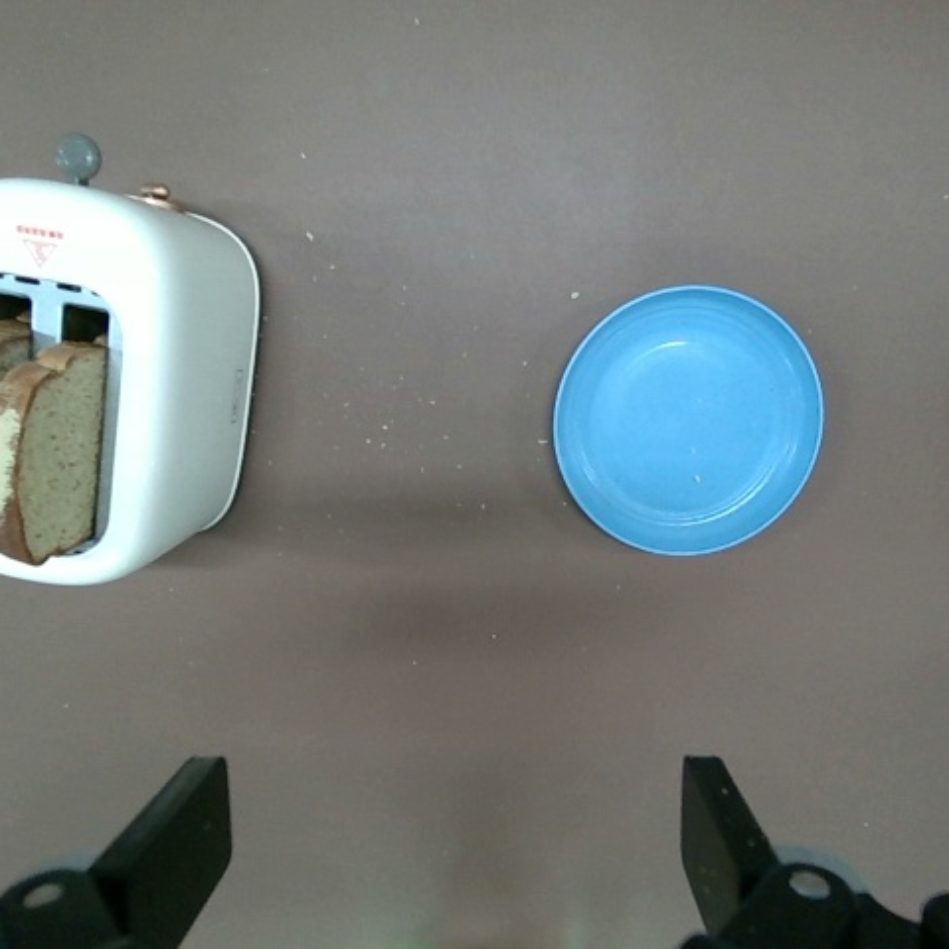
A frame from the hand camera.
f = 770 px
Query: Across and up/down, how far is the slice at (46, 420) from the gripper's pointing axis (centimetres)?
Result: It's 21.3 cm to the left and 7.5 cm up.
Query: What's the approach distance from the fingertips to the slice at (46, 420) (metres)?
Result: About 0.211 m along the axis.
